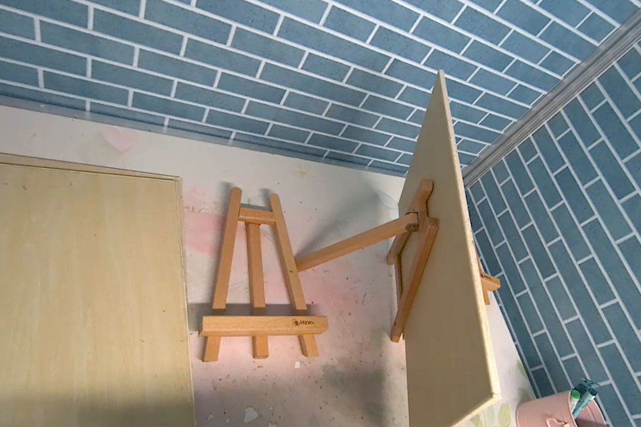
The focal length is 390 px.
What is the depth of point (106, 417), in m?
0.45
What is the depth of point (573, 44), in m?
0.79
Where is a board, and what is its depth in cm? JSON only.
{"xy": [32, 361], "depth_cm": 44.7}
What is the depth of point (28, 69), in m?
0.59
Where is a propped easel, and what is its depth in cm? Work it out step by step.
Pixel: (297, 322)
Edges: (258, 358), (283, 213)
Size in the image = √((283 - 258)² + (358 - 213)²) = 147 px
Real size ≈ 23.0 cm
Depth = focal length × real size / size in the image = 390 × 23.0 / 147 = 61.0 cm
